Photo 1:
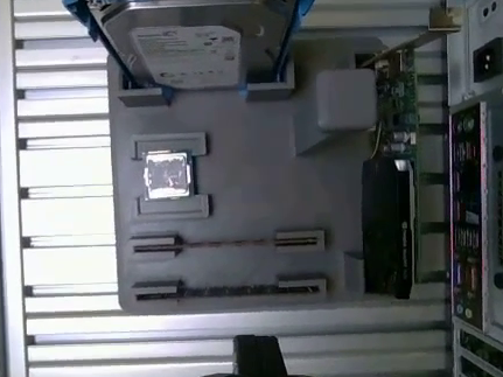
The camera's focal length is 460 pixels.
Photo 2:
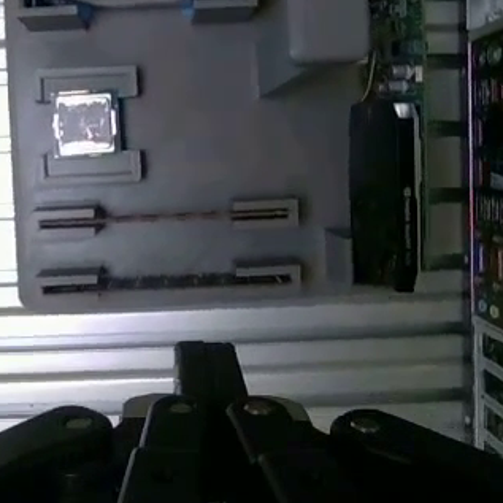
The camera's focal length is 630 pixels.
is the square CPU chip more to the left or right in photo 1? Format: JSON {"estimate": "left"}
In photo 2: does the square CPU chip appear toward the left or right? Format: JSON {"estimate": "left"}
